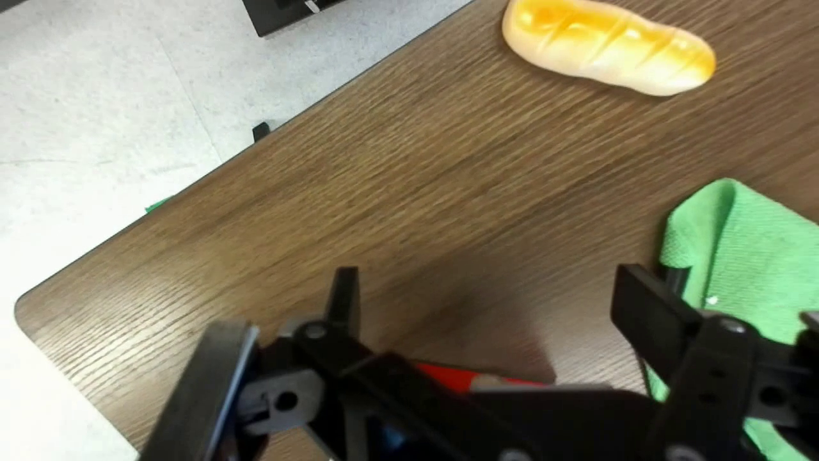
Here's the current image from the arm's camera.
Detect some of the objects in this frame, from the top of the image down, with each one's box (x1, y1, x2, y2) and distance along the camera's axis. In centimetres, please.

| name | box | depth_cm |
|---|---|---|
| toy bread loaf | [502, 0, 715, 96] | 20.2 |
| green cloth | [660, 179, 819, 461] | 24.3 |

